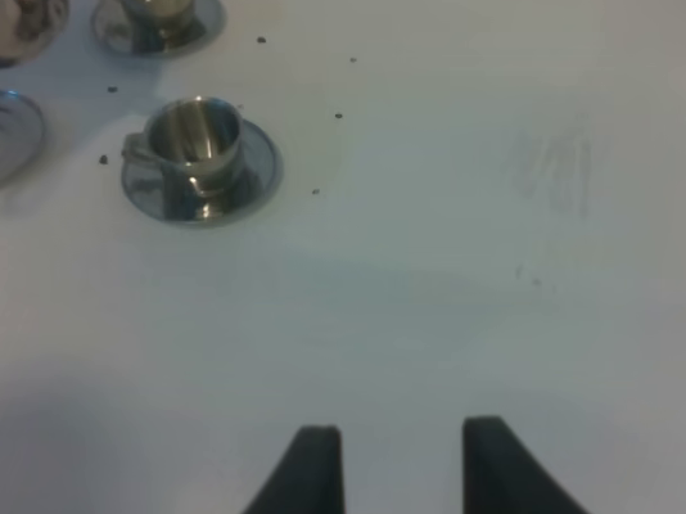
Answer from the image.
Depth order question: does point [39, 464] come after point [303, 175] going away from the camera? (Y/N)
N

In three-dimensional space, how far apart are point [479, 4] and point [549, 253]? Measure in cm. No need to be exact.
26

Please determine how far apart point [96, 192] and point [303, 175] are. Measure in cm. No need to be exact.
13

